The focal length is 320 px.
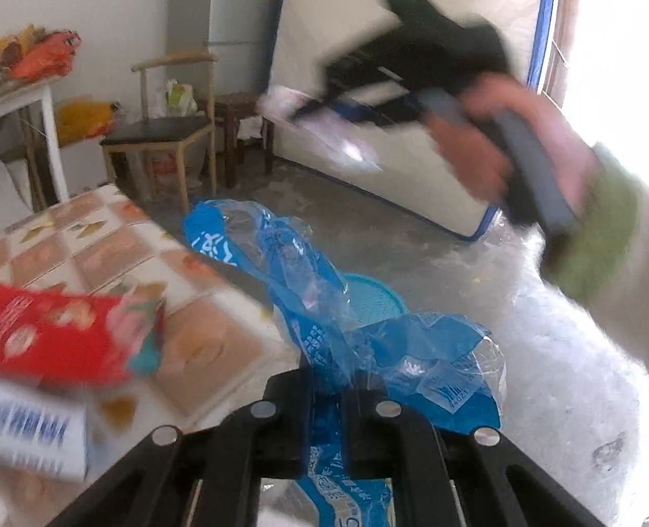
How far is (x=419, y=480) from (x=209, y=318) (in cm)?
26.4

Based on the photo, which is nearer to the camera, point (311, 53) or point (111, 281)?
point (111, 281)

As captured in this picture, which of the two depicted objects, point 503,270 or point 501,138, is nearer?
point 501,138

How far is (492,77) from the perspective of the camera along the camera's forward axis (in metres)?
0.135

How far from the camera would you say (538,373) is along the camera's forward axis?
80.9 cm

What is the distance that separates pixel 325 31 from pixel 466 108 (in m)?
1.698

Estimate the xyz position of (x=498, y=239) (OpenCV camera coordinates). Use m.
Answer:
(0.901, -0.132, 1.479)

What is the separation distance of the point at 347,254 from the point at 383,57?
3.530 feet

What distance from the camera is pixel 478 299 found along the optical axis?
1.073 metres

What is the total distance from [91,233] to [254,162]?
1679 mm

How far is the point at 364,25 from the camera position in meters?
1.241

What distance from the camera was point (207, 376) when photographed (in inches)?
9.08

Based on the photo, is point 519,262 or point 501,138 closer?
point 501,138

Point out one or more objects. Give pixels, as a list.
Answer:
- crumpled blue-and-clear plastic wrapper [325,304]

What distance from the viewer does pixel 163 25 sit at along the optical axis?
5.203ft

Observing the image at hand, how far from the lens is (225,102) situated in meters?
1.427

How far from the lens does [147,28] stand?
151.4cm

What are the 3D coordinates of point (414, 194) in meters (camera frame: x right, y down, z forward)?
(0.421, -0.326, 1.424)
